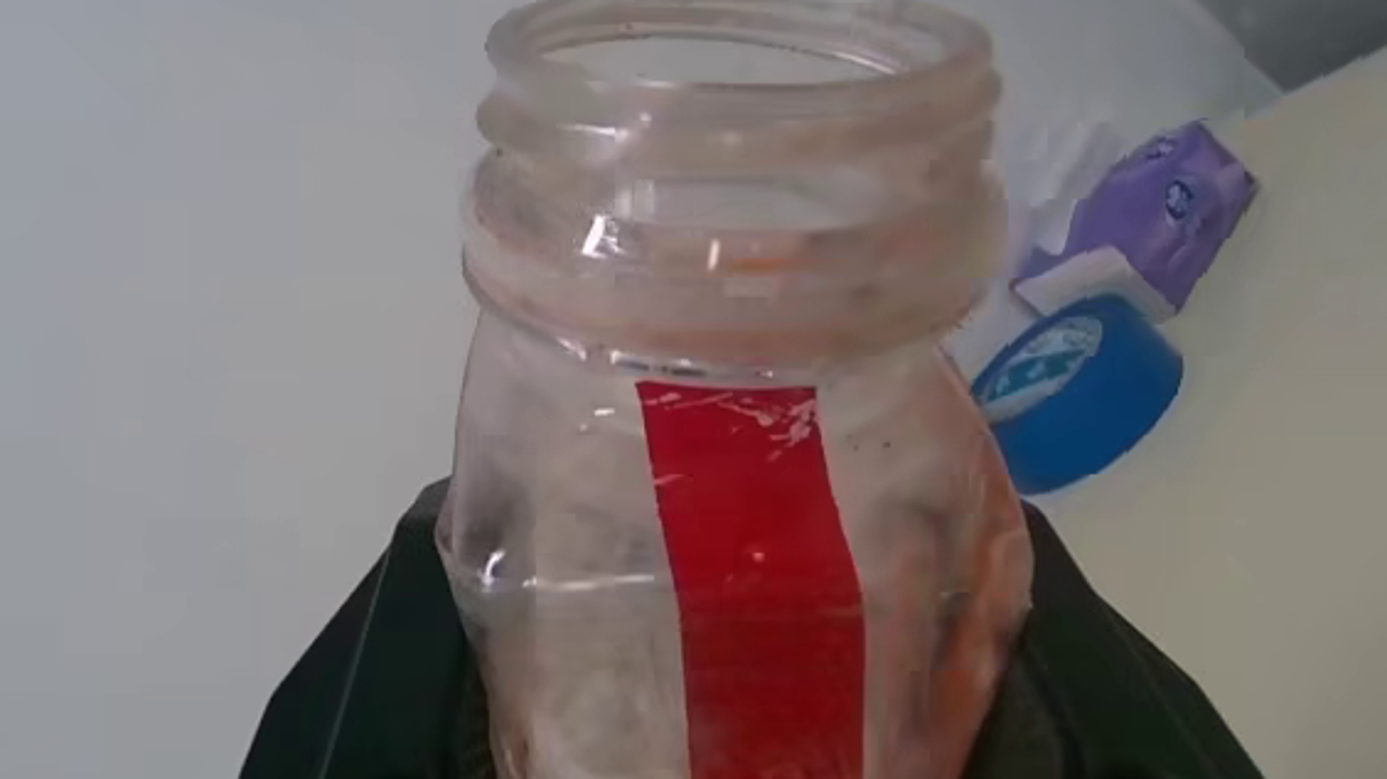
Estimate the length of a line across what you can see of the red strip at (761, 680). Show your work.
Physical size ≈ 1.2 cm
Opposite edges: (686, 689), (862, 670)
Size in the image = √((862 − 686)² + (689 − 670)²) = 177 px
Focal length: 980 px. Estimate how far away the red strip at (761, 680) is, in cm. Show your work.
Depth = focal length × physical size ÷ size in the image = 980 × 1.2 ÷ 177 = 6.6 cm
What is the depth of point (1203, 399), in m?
0.48
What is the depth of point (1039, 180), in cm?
58.0
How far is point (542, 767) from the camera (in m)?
0.07
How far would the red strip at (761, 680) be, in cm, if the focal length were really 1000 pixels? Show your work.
Depth = focal length × physical size ÷ size in the image = 1000 × 1.2 ÷ 177 = 6.8 cm
